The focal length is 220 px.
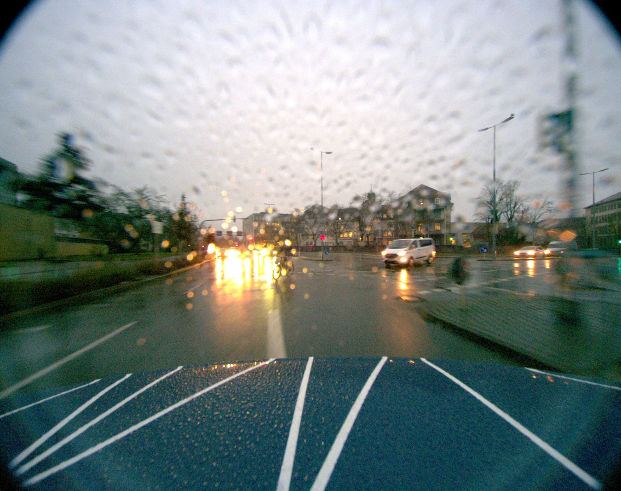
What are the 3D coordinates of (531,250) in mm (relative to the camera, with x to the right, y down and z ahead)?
(27845, 370, 27690)

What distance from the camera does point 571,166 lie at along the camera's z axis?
3780 mm

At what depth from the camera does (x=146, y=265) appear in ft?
44.2

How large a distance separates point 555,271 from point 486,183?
79.6m

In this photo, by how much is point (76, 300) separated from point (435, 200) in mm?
81555

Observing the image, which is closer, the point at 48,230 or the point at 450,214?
the point at 48,230

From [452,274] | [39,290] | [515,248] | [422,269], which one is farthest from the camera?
[515,248]

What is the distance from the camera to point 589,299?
3.66 meters

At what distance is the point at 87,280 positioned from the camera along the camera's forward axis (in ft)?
27.8

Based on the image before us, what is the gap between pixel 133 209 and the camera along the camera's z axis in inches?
982

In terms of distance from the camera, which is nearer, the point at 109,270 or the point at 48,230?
the point at 109,270

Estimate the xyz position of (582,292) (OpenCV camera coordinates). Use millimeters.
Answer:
(4557, 751, 3674)

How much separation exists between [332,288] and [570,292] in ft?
20.5

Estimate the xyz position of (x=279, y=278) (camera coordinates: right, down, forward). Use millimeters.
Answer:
(-1525, 1453, 10438)

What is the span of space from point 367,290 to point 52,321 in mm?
8943

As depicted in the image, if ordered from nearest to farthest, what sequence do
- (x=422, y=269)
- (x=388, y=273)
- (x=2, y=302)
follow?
(x=2, y=302) → (x=388, y=273) → (x=422, y=269)

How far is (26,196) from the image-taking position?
6.29 m

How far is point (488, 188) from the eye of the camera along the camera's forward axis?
66.0 metres

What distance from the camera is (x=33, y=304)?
5.82m

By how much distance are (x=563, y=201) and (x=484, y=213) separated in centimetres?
9500

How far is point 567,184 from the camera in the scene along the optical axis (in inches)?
153

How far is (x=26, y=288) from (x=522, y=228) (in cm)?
8434

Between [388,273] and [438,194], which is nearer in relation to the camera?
[388,273]
